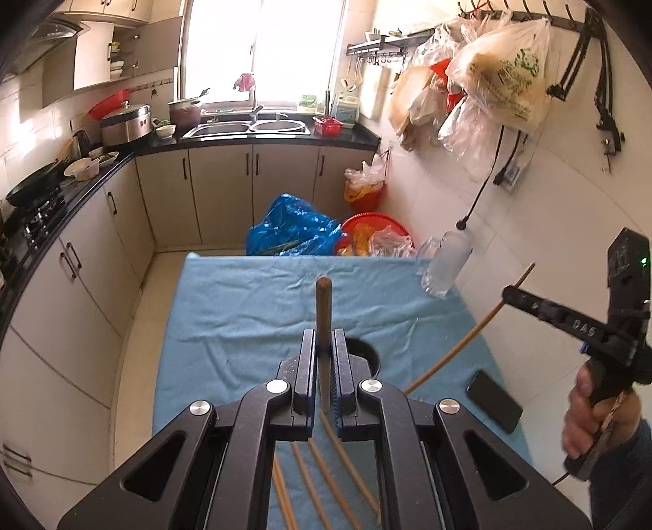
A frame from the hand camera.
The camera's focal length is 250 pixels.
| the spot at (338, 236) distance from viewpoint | 32.8 inches |
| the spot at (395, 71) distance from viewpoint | 38.3 inches |
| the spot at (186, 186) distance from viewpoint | 49.2 inches |
